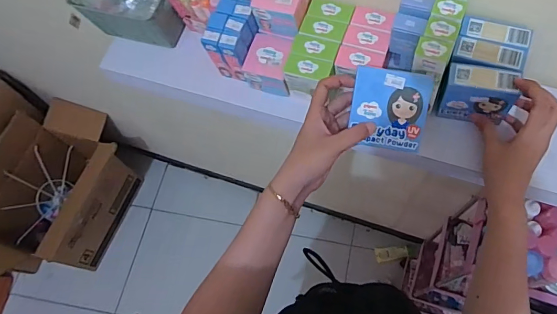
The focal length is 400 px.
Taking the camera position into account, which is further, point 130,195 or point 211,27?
point 130,195

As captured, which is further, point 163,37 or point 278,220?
point 163,37

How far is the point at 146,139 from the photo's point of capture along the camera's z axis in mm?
1529

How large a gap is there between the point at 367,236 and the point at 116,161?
35.52 inches

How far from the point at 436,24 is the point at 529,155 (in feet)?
0.59

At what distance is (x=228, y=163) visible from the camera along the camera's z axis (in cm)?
168.5

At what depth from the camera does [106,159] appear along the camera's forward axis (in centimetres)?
132.7

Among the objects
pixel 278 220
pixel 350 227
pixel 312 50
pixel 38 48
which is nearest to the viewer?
pixel 278 220

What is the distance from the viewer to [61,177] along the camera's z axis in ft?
4.70

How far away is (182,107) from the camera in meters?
1.56

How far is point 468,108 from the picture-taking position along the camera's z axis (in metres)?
0.49

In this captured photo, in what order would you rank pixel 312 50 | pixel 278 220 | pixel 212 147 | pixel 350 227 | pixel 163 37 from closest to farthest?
1. pixel 278 220
2. pixel 312 50
3. pixel 163 37
4. pixel 350 227
5. pixel 212 147

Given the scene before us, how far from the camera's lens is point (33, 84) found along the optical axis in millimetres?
1367

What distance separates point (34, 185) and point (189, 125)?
51.8cm

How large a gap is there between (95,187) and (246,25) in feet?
3.22

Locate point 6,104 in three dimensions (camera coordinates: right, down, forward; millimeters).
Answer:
(-752, -143, 1260)

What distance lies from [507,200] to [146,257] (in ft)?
4.49

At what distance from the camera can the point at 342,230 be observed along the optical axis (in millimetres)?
1491

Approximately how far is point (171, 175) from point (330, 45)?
1.22 m

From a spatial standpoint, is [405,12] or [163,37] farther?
[163,37]

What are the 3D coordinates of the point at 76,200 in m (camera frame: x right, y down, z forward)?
(-0.583, 0.130, 1.273)

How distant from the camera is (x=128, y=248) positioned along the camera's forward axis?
152.0 centimetres

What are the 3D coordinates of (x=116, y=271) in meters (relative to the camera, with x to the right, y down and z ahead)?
(-0.560, 0.406, 1.492)
